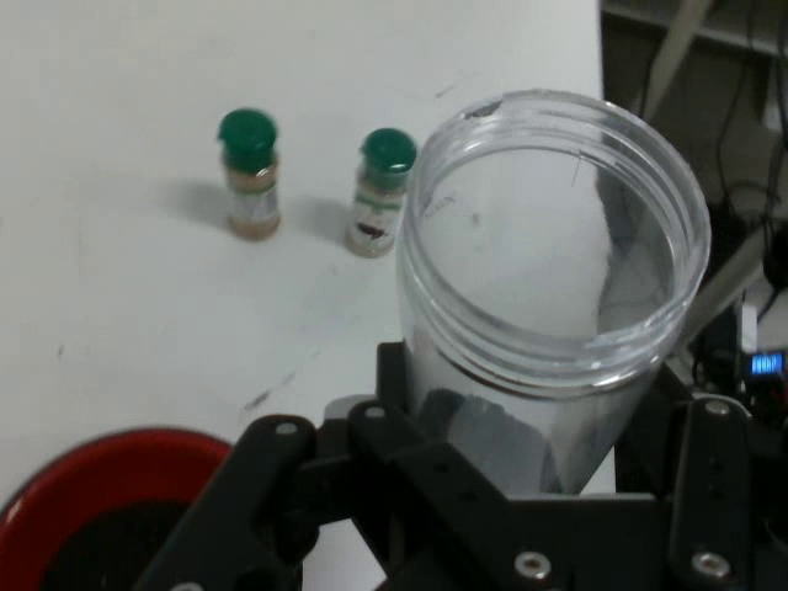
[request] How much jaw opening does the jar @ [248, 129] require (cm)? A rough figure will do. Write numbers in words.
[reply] Three centimetres
